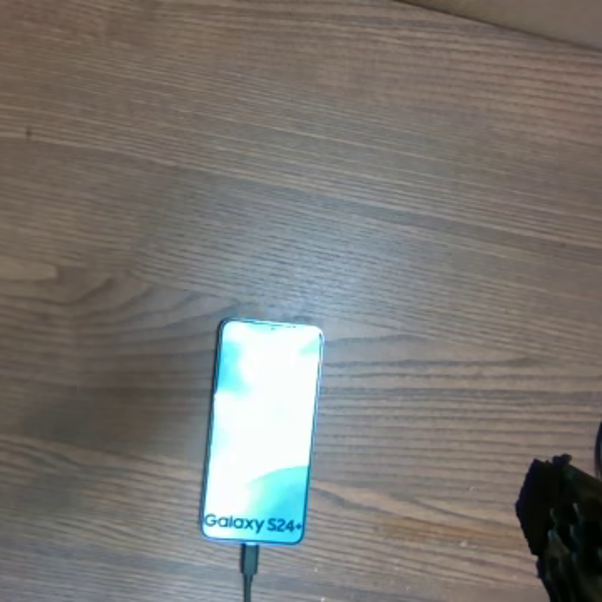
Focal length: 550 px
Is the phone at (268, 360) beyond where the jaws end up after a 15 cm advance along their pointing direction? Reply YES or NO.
YES
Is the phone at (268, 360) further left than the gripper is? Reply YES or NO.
NO
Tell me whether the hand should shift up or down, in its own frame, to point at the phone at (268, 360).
down
